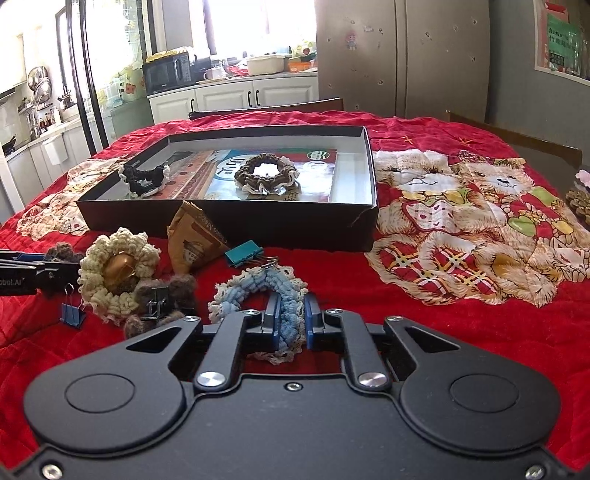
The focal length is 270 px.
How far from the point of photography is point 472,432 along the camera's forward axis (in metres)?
0.033

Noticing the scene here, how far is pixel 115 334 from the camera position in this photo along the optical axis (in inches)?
6.06

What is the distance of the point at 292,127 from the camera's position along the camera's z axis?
0.375 meters

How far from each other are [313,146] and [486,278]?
28.5cm

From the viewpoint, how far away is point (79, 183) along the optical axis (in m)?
0.404

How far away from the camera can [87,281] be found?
147 mm

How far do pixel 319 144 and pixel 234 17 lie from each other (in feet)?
7.255

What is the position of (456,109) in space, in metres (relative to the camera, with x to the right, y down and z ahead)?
(0.845, -0.638, 1.140)

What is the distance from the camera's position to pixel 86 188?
0.386 metres

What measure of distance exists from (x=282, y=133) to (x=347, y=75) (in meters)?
1.069

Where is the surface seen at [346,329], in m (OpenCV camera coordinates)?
(0.017, 0.030, 0.081)

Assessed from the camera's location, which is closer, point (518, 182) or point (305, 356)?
point (305, 356)

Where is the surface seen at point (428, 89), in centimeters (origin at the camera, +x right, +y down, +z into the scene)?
(67.7, -71.6, 112.6)

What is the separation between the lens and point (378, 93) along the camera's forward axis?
1.209m

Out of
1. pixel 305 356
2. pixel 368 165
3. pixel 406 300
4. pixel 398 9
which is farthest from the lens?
pixel 398 9

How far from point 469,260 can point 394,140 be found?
0.282 metres

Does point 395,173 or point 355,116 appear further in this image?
point 355,116

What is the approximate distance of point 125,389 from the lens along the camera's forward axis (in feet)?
0.147

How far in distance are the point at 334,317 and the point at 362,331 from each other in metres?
0.017

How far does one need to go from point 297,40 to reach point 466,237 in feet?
6.754

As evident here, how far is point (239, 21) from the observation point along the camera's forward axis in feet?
5.753

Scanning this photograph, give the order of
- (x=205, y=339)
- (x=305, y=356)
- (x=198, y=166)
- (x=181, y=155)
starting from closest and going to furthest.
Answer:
(x=205, y=339)
(x=305, y=356)
(x=198, y=166)
(x=181, y=155)

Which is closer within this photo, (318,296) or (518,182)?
(318,296)
